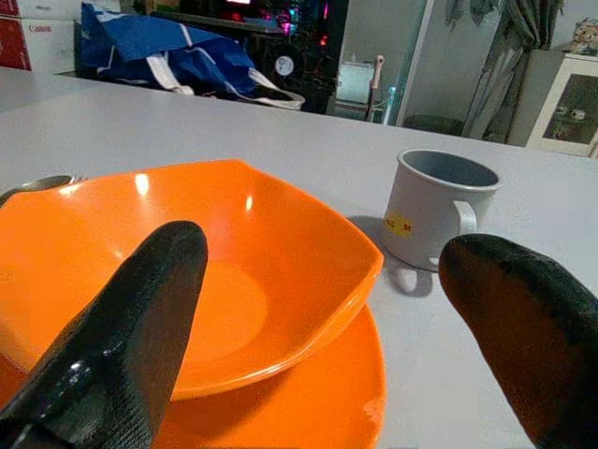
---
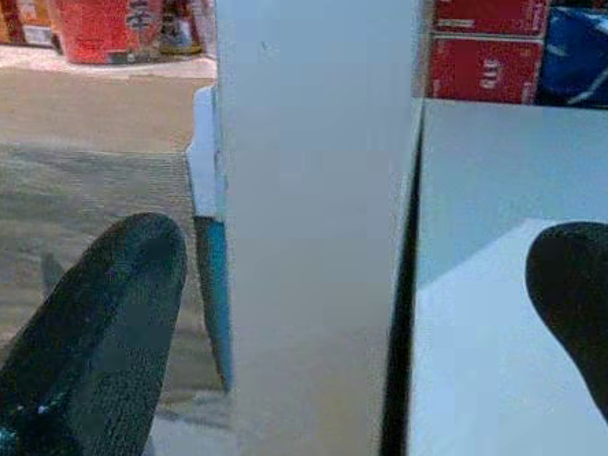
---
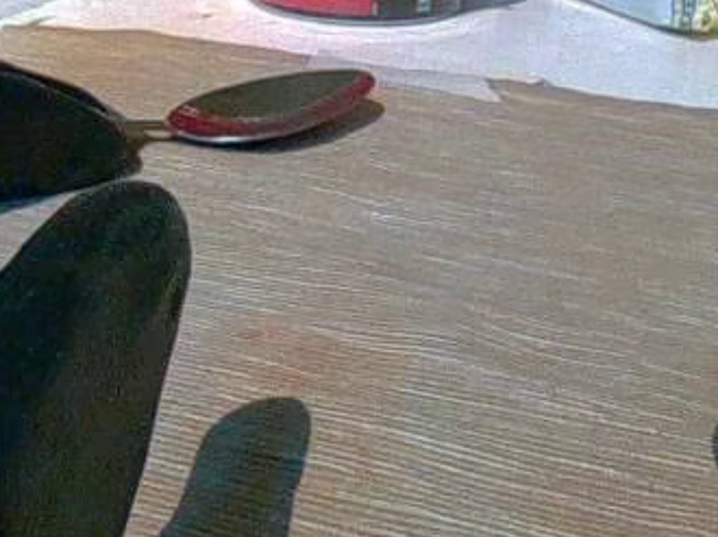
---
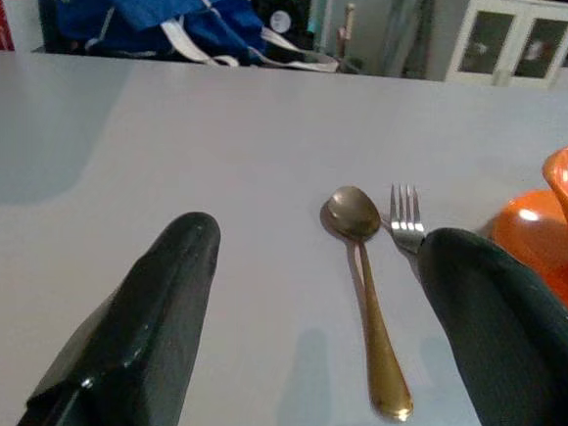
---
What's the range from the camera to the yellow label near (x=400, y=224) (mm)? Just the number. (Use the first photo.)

306

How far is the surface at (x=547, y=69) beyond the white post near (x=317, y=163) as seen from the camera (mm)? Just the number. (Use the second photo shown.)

603

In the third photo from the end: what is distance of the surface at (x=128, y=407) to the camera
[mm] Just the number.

75

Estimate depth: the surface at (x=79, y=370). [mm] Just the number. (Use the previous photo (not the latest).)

73

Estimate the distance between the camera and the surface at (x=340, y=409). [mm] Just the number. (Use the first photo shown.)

173

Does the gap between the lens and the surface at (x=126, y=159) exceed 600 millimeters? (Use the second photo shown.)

no

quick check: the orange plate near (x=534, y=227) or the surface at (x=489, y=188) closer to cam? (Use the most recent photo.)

orange plate near (x=534, y=227)

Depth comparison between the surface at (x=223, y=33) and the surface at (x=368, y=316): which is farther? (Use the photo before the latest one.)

surface at (x=223, y=33)

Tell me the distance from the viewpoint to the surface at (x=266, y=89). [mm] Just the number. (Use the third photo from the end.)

255

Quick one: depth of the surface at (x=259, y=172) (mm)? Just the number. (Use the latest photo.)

339

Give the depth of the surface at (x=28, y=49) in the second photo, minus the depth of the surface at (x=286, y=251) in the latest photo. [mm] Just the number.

501

